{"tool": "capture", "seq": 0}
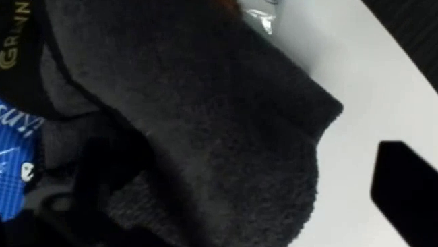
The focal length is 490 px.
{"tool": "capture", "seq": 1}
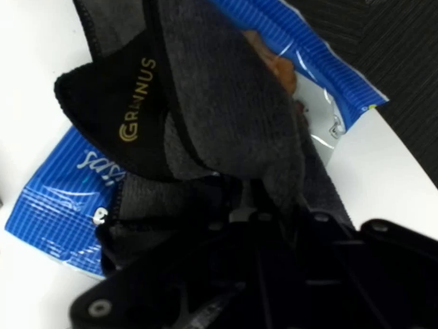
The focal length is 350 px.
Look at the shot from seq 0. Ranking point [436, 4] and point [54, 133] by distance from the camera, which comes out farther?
point [436, 4]
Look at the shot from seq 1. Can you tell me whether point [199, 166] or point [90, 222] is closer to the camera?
point [199, 166]
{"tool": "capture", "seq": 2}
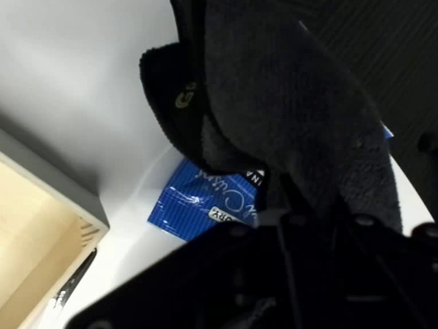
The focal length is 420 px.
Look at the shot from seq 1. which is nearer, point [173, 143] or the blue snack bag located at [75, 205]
point [173, 143]
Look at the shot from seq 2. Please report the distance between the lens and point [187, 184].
299 millimetres
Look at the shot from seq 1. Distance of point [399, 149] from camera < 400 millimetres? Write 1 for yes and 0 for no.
1
